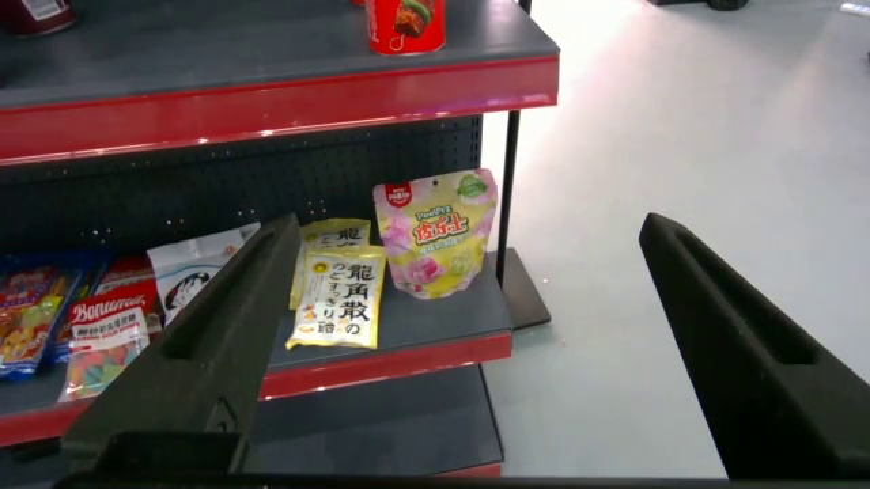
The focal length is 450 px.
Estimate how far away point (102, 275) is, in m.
0.747
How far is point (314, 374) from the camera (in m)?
0.639
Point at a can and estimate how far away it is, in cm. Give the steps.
Location: (405, 21)
Edge pixels: (369, 27), (445, 27)
Apparent span = 445 - 369 = 76 px
Actual span: about 6.0 cm
Distance = focal length * actual span / apparent span = 450 * 6.0 / 76 = 35.5 cm
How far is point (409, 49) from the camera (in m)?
0.353
